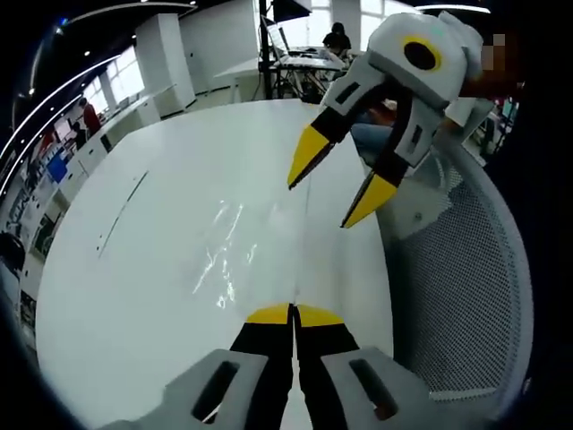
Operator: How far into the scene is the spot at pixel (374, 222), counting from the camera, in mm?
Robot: About 289 mm.
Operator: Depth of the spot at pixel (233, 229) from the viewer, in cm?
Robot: About 29.7 cm.
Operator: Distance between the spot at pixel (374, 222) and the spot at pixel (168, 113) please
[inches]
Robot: Roughly 175.7 in in a straight line.
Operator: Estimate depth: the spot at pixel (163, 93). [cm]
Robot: That's 257.5 cm.
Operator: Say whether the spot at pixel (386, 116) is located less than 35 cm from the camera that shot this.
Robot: Yes
